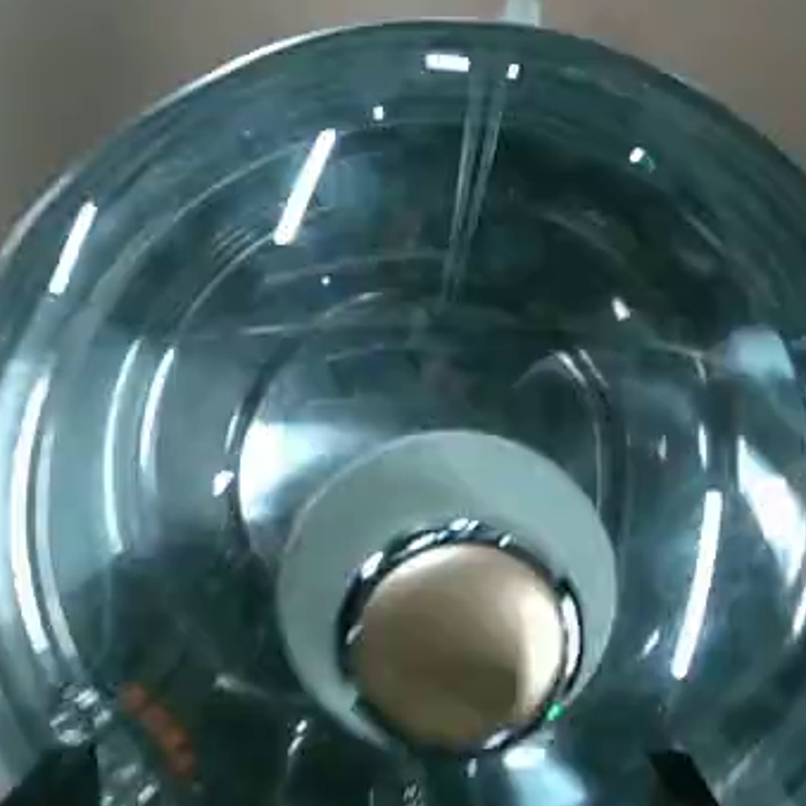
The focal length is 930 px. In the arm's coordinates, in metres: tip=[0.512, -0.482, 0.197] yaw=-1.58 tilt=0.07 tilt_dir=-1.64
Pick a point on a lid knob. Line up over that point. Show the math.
Lid knob: at (464, 633)
Going straight down, the gripper lands at: (375, 740)
Offset right in the picture ≈ 0.016 m
Offset up in the picture ≈ 0.021 m
Picture right, in the arm's axes = (cos(yaw), sin(yaw)) = (cos(-1.58), sin(-1.58)) = (-0.009, -1.000)
Picture up, in the arm's axes = (-sin(yaw), cos(yaw)) = (1.000, -0.009)
Move = offset right × picture right + offset up × picture up = 0.016 × (-0.009, -1.000) + 0.021 × (1.000, -0.009) = (0.021, -0.016) m
Goal = tip + move = (0.512, -0.482) + (0.021, -0.016) = (0.533, -0.498) m
Distance to move = √(0.021² + (-0.016)²) = 0.026 m
Already lined up (within 0.02 m)? 0.026 ≥ 0.02, so no
